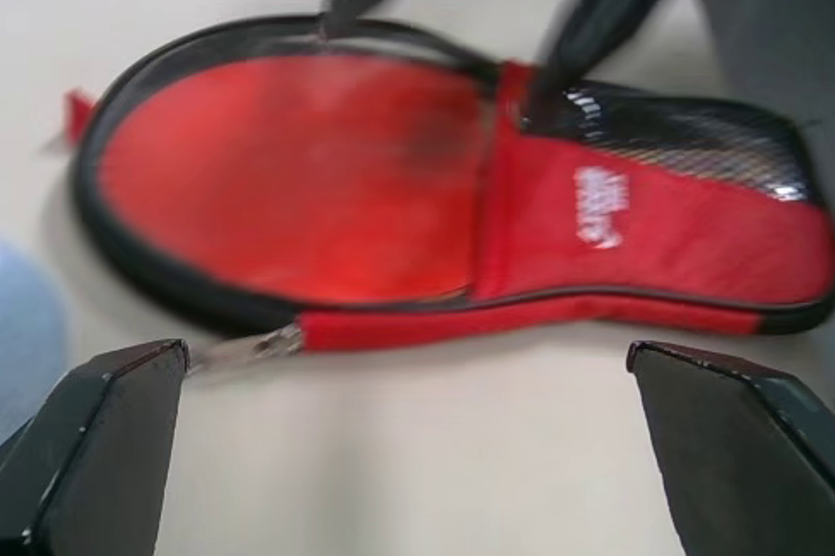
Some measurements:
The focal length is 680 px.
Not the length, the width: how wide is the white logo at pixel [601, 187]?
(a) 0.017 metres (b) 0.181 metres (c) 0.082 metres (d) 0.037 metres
a
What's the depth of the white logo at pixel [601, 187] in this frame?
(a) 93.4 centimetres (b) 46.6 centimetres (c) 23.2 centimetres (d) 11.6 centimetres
c
